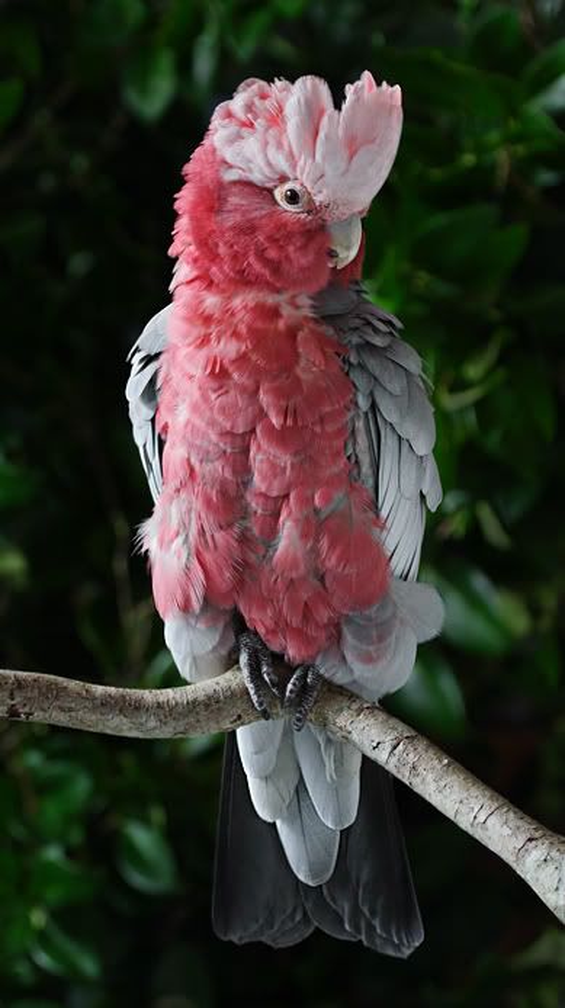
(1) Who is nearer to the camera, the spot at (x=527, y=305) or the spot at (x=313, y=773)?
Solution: I'd say the spot at (x=313, y=773).
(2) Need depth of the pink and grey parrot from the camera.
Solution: Roughly 70.5 cm.
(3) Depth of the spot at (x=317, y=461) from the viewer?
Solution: I'd estimate 70.3 cm.
